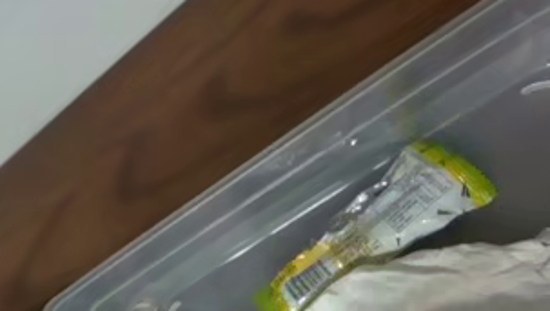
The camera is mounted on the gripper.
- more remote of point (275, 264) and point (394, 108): point (275, 264)
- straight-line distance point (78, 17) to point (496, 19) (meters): 0.25
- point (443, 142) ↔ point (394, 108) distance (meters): 0.07
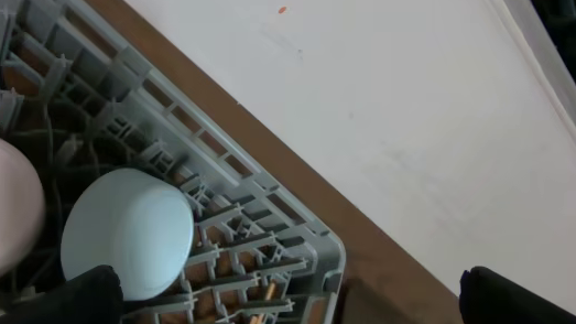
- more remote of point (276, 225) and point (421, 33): point (276, 225)
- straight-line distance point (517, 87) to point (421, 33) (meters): 0.14
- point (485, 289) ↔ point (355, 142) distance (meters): 0.50
